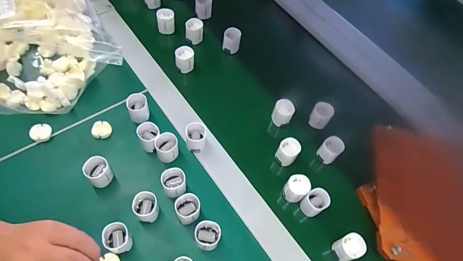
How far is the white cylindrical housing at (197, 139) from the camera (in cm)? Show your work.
Endpoints: (195, 122), (195, 152)
Physical span ≈ 4.4 cm
Span in pixels = 152 - 122 = 30 px
Focal length ≈ 320 px
Depth = focal length * physical span / span in pixels = 320 * 4.4 / 30 = 46.9 cm
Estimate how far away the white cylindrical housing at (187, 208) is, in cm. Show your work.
Endpoints: (187, 193), (187, 224)
Physical span ≈ 4.1 cm
Span in pixels = 224 - 193 = 31 px
Depth = focal length * physical span / span in pixels = 320 * 4.1 / 31 = 42.3 cm
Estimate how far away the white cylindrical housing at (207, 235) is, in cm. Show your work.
Endpoints: (207, 220), (207, 251)
Physical span ≈ 3.8 cm
Span in pixels = 251 - 220 = 31 px
Depth = focal length * physical span / span in pixels = 320 * 3.8 / 31 = 39.2 cm
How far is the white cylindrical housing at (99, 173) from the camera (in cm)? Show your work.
Endpoints: (88, 158), (109, 184)
Physical span ≈ 4.4 cm
Span in pixels = sqrt((109 - 88)^2 + (184 - 158)^2) = 33 px
Depth = focal length * physical span / span in pixels = 320 * 4.4 / 33 = 42.7 cm
